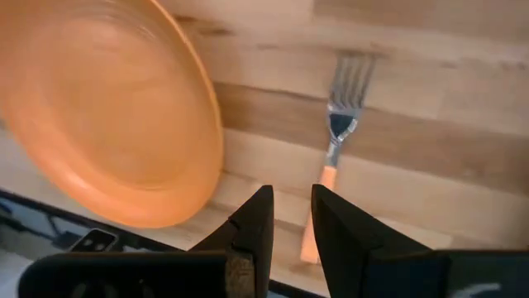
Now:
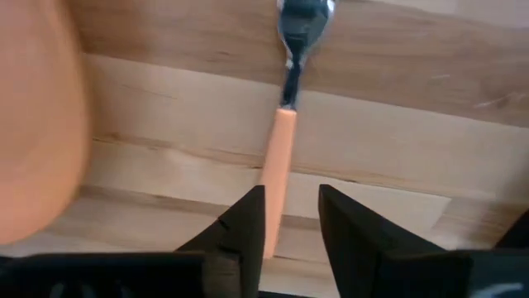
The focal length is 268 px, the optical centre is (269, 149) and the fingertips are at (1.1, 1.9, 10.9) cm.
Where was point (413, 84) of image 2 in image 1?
[414, 156]
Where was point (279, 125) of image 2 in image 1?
[325, 174]
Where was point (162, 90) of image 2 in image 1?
[255, 148]
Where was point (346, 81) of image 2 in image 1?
[369, 152]
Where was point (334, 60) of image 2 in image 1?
[361, 140]
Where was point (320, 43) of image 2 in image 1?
[352, 130]
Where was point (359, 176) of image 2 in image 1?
[381, 213]
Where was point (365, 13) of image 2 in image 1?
[379, 116]
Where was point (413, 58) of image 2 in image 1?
[412, 141]
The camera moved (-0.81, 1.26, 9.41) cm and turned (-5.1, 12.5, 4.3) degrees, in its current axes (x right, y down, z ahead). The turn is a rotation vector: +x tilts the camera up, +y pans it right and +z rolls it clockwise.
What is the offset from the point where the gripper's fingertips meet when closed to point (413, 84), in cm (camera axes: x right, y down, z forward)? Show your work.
Same point in image 1: (414, 156)
Lens distortion: small
Without the rotation = (414, 156) rotated by (5.1, -12.5, -4.3) degrees = (345, 125)
Shift in x = 345 - 413 = -68 px
Pixels from centre = 345 - 269 = 76 px
Depth = (focal length · move right - pixels from centre · move ahead) / shift = (268 · (-0.81) - 76 · 9.41) / (-68) = (-217.08 - 715.16) / (-68) = -932.24 / (-68) = 13.7 cm
Right of the camera = (x - centre x) · depth / focal length = (413 - 269) · 13.7 / 268 = 7.4 cm
Down from the camera = (y - centre y) · depth / focal length = (84 - 149) · 13.7 / 268 = -3.3 cm
From the fingertips = (right, down, depth) - fingertips = (7.4, -3.3, 13.7) - (1.1, 1.9, 10.9) = (6.3, -5.2, 2.8) cm
Between the fingers? no
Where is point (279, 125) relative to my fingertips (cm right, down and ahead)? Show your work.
Same point in image 1: (325, 174)
Lens distortion: small
Without the rotation = (325, 174) rotated by (5.1, -12.5, -4.3) degrees = (266, 148)
Shift in y = 148 - 125 = 23 px
Pixels from centre = 148 - 149 = -1 px
Depth = (focal length · move down - pixels from centre · move ahead) / shift = (268 · 1.26 - (-1) · 9.41) / 23 = (337.68 - (-9.41)) / 23 = 347.09 / 23 = 15.1 cm
Right of the camera = (x - centre x) · depth / focal length = (279 - 269) · 15.1 / 268 = 0.6 cm
Down from the camera = (y - centre y) · depth / focal length = (125 - 149) · 15.1 / 268 = -1.4 cm
From the fingertips = (right, down, depth) - fingertips = (0.6, -1.4, 15.1) - (1.1, 1.9, 10.9) = (-0.5, -3.3, 4.2) cm
Between the fingers? no
